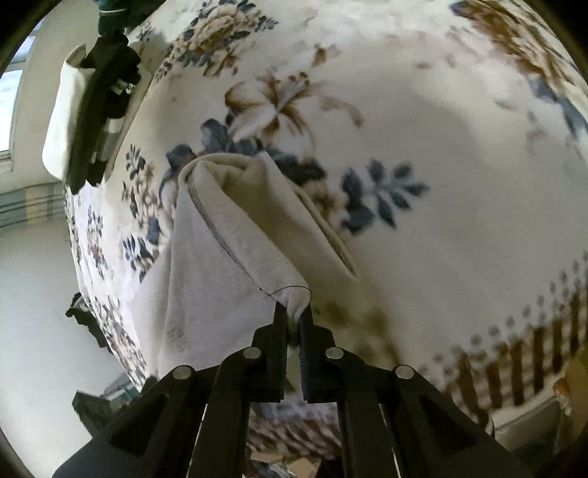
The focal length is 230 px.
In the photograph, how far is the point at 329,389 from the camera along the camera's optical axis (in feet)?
0.20

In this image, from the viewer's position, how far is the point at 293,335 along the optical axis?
0.338 feet

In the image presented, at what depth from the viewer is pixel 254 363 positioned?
0.07m

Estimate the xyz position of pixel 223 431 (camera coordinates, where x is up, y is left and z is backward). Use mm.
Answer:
(-45, 17, -40)

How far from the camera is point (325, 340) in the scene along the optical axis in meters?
0.09

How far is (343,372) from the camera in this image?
0.07 metres

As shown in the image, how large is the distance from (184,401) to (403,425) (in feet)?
0.21

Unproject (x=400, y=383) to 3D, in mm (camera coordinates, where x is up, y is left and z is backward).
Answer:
(-43, -34, -57)

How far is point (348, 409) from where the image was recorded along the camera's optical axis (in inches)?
1.94

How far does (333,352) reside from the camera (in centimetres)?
7.6

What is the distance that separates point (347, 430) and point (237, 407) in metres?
0.03

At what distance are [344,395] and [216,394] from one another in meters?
0.04

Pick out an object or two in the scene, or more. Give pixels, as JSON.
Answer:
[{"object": "stitched hem", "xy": [215, 232]}]

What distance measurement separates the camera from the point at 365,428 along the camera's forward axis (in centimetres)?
4.1
